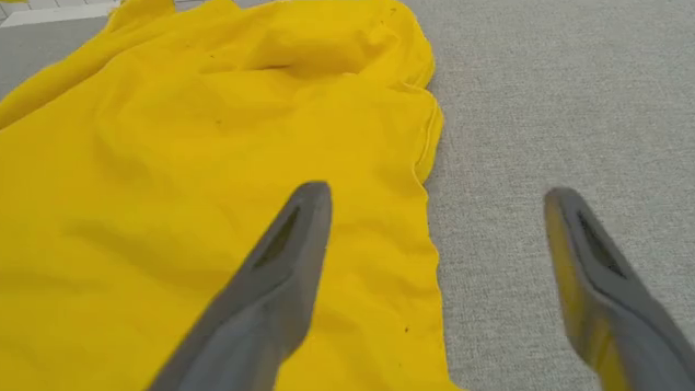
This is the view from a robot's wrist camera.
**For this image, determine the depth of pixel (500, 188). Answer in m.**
0.253

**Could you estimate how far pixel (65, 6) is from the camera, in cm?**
95.5

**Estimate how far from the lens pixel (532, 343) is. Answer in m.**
0.210

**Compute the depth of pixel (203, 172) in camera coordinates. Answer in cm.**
26.5

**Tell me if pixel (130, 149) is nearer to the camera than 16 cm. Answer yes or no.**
no

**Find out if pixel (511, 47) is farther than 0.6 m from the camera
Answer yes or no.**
no

